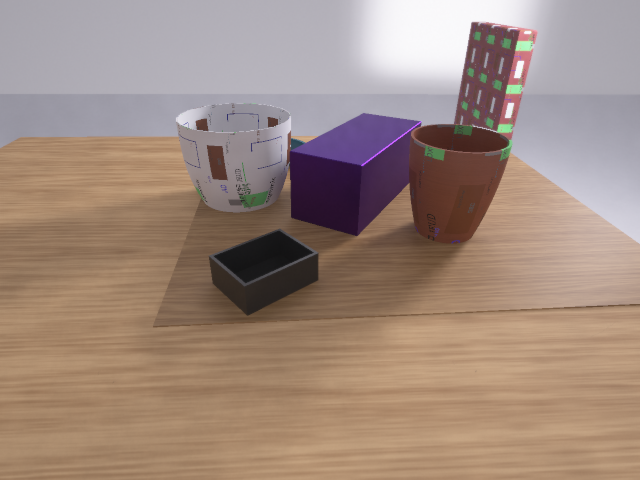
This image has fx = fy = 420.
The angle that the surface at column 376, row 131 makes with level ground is 0°.
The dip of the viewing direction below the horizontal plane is 31°.
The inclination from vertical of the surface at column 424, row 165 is 4°.
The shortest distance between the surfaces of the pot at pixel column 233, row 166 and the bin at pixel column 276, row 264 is 3.7 inches.
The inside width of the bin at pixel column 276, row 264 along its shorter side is 2.1 inches.
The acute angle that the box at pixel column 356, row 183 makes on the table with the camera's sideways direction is 61°.
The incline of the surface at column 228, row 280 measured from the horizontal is 89°.
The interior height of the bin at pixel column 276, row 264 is 1.1 inches.
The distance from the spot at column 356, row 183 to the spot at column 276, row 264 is 4.6 inches.
